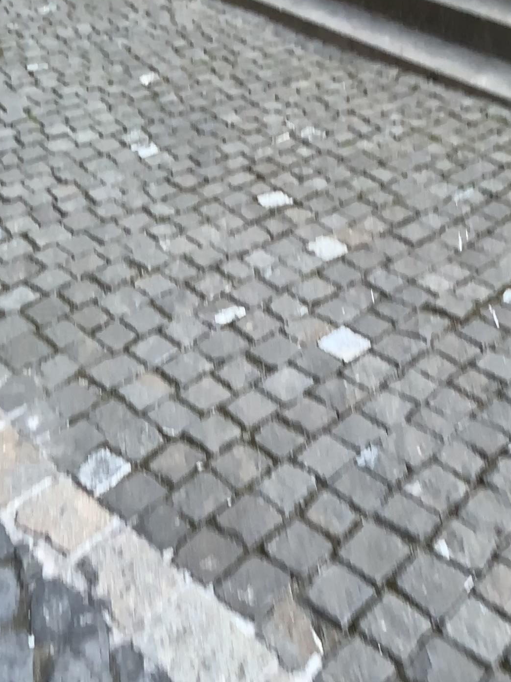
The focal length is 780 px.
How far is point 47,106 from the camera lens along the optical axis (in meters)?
3.30

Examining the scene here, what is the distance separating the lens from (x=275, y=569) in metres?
1.46

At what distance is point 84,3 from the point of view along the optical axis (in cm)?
449

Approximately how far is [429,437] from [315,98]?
2006mm

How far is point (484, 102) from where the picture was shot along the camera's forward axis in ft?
10.5

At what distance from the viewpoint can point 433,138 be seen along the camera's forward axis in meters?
2.96

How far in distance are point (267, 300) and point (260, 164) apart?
0.85 metres

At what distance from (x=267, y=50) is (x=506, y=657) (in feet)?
10.5

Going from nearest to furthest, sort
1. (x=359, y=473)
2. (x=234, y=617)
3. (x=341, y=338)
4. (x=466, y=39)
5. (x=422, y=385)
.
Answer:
(x=234, y=617)
(x=359, y=473)
(x=422, y=385)
(x=341, y=338)
(x=466, y=39)

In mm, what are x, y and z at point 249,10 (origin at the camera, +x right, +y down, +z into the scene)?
(-30, -1798, 4324)

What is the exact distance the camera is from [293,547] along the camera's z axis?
150 cm

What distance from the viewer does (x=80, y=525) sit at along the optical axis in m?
1.58

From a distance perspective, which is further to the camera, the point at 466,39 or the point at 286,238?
the point at 466,39

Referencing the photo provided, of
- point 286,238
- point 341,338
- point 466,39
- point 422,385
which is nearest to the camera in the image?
point 422,385

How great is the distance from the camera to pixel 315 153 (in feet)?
9.47

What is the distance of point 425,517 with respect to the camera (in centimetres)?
155

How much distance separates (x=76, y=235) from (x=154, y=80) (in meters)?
1.33

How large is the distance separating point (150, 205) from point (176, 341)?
2.42ft

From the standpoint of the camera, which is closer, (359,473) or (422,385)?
(359,473)

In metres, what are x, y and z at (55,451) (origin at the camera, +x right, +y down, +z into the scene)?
(-0.45, 0.25, 1.75)

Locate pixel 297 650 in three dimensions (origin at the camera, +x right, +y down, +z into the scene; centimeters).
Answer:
(7, 54, 133)

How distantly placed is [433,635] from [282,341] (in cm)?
88

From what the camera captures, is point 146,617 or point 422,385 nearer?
point 146,617
